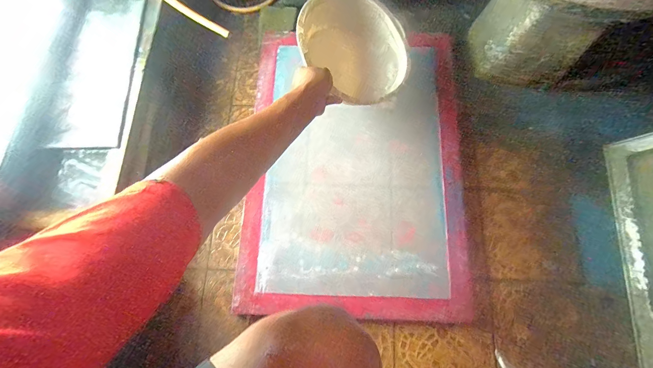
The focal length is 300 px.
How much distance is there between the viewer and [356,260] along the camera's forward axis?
63.1cm

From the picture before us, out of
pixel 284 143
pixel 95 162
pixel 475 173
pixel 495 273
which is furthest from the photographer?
pixel 475 173

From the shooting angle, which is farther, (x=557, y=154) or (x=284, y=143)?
(x=557, y=154)

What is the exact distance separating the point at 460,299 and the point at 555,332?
20.0 cm

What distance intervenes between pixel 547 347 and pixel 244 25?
3.454ft

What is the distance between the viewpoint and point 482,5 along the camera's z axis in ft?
2.43

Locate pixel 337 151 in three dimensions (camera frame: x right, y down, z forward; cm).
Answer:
(2.6, -7.5, 70.9)

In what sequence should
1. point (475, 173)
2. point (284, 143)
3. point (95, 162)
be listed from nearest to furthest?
point (284, 143) → point (95, 162) → point (475, 173)

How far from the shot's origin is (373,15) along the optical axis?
617 mm

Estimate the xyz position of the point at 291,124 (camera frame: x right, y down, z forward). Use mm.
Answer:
(-49, -84, 426)

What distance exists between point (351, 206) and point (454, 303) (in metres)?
0.29

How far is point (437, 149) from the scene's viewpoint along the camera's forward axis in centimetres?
70.3

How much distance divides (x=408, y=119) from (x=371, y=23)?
0.759 ft

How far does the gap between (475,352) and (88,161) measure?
0.82 m

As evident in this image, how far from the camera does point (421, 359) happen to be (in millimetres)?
598

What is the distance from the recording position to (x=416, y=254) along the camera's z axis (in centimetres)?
63.2

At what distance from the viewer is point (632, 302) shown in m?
0.61

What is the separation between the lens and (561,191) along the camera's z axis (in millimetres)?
685

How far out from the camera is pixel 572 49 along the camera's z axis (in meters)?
0.69

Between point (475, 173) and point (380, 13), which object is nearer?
point (380, 13)

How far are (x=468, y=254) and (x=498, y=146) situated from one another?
0.28 meters

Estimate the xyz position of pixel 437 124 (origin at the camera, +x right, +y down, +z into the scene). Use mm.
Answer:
(262, -142, 717)
